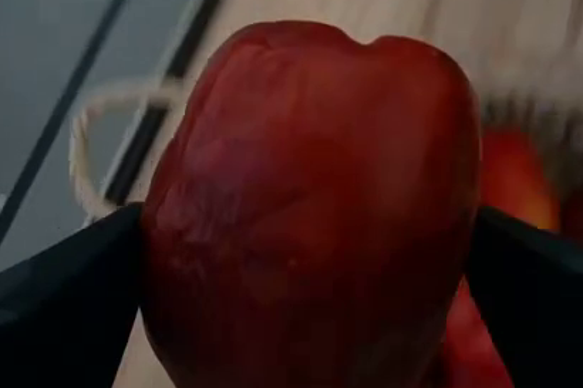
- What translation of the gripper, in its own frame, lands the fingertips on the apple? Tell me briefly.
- Travel 0.004 m left, 0.020 m up and 0.027 m back.
